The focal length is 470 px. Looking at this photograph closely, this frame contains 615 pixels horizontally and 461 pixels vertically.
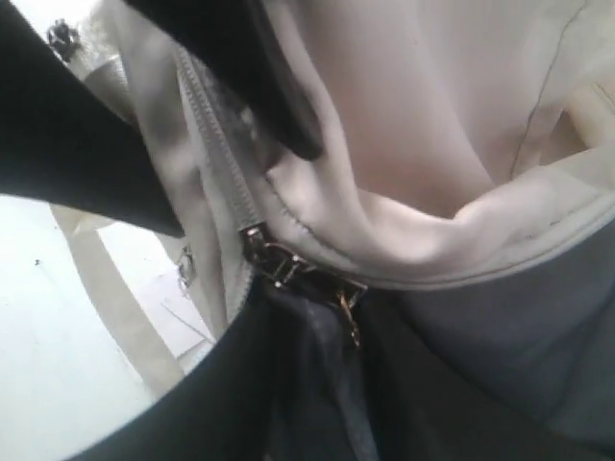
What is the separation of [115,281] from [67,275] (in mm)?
33

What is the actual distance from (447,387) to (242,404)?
0.111ft

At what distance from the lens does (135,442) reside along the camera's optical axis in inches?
2.52

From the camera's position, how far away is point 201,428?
0.07 metres

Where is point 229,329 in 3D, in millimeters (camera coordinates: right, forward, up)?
(-16, 101, -25)

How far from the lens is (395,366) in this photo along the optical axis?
0.08 meters

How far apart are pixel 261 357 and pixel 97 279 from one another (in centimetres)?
24.5

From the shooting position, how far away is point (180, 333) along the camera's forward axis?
29.7 centimetres

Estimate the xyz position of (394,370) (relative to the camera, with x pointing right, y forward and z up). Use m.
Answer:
(0.015, 0.084, -0.028)

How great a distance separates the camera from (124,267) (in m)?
0.31

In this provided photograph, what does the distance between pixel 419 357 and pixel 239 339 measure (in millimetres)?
35

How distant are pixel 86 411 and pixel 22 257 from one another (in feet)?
0.36

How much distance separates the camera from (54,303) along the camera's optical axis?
0.31 m

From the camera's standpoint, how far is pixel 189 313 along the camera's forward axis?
299mm

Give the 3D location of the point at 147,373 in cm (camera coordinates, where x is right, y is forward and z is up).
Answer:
(-9.8, 29.3, -10.0)

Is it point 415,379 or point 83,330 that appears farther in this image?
point 83,330

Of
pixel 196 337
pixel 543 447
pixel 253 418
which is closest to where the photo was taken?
pixel 543 447

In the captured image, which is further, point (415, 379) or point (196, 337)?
point (196, 337)

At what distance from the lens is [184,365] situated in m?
0.29

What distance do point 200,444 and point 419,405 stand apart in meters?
0.03

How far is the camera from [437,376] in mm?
81

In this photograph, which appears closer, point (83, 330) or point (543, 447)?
point (543, 447)

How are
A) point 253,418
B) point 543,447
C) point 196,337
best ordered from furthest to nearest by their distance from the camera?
1. point 196,337
2. point 253,418
3. point 543,447
